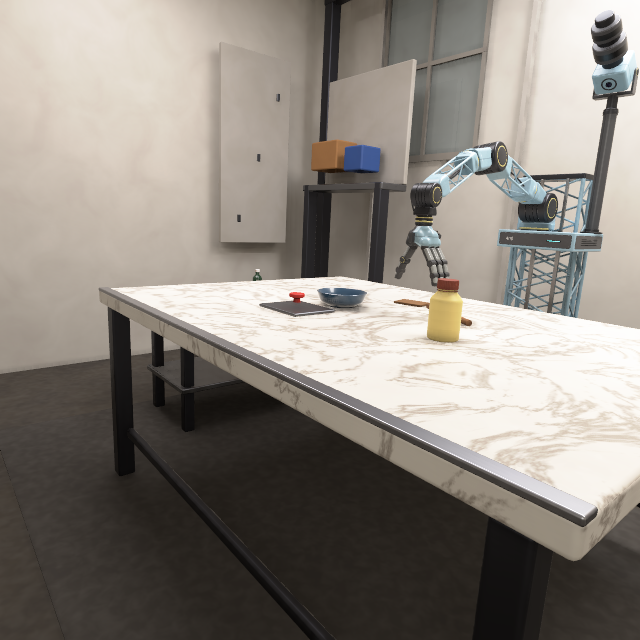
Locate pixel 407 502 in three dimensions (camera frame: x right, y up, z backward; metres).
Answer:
(0.358, -0.746, -1.950)

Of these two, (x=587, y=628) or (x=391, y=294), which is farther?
(x=391, y=294)

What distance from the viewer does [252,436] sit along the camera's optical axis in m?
2.470

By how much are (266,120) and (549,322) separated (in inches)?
121.37

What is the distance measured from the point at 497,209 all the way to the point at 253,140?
6.590 ft

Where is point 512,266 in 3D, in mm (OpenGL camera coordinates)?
(990, 275, -2454)

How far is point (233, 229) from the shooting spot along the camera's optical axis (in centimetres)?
395.5

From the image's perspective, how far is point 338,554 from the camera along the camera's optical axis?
5.338 ft

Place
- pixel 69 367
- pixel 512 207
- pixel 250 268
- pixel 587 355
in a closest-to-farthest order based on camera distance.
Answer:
1. pixel 587 355
2. pixel 512 207
3. pixel 69 367
4. pixel 250 268

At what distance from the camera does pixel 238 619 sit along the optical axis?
4.414 ft

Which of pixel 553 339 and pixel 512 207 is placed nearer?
pixel 553 339

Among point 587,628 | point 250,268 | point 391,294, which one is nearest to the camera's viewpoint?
point 587,628

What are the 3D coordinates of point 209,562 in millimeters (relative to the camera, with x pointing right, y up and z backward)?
(-361, -793, -1561)

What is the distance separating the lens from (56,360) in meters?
3.431

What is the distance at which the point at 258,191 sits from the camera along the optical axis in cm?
403.8

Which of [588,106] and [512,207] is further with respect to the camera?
[512,207]

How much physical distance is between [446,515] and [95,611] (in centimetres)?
124.9

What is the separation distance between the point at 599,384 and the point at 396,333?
1.790ft

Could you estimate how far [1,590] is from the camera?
141.4cm

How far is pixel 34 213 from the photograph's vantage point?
3.176 meters

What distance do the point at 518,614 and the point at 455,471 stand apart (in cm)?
19.4

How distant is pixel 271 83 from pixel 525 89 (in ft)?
6.511

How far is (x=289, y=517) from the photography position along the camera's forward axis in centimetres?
181.6
